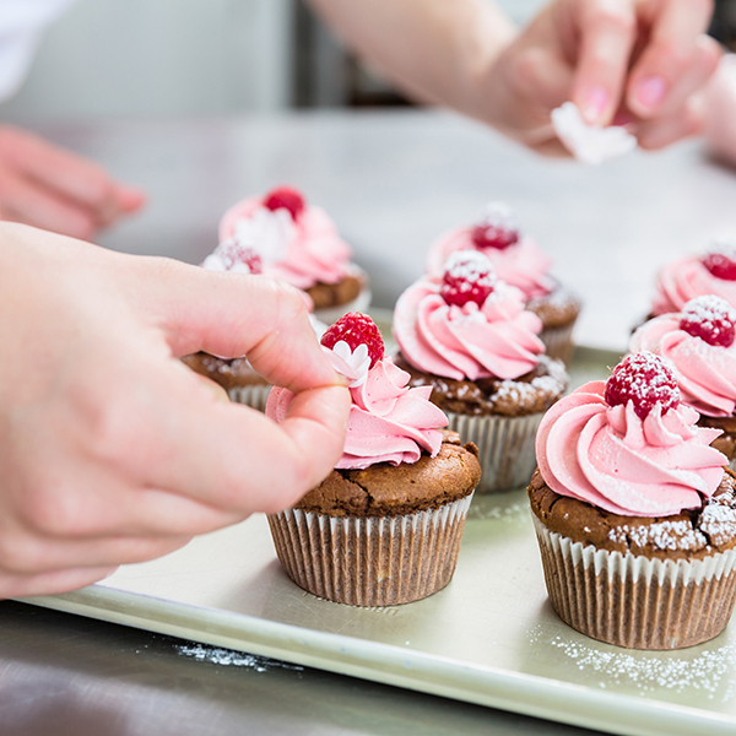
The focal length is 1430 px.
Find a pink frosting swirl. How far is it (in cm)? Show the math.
Location: (627, 454)
Edges: (536, 437), (720, 476)
Span in pixels = √((720 − 536)² + (476 − 437)²) = 188 px
True span ≈ 5.9 cm
Distance from the camera = focal length × true span ÷ span in pixels = 1430 × 5.9 ÷ 188 = 44.9 cm
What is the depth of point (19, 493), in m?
0.338
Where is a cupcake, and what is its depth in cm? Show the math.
Location: (379, 487)
Edges: (374, 605), (377, 328)
Span in pixels = √((377 − 374)² + (605 − 328)²) = 277 px
True span ≈ 9.0 cm
Distance from the camera = focal length × true span ÷ span in pixels = 1430 × 9.0 ÷ 277 = 46.5 cm
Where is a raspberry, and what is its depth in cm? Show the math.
Location: (643, 384)
Edges: (607, 380), (678, 389)
Span in pixels = √((678 − 607)² + (389 − 380)²) = 72 px
True span ≈ 2.2 cm
Distance from the camera = focal length × true span ÷ span in pixels = 1430 × 2.2 ÷ 72 = 43.7 cm
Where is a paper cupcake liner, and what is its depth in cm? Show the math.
Location: (369, 552)
Edges: (279, 555), (458, 552)
Span in pixels = √((458 − 279)² + (555 − 552)²) = 179 px
True span ≈ 5.8 cm
Distance from the camera = focal length × true span ÷ span in pixels = 1430 × 5.8 ÷ 179 = 46.3 cm
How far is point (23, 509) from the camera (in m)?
0.339
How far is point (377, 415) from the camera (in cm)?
46.1
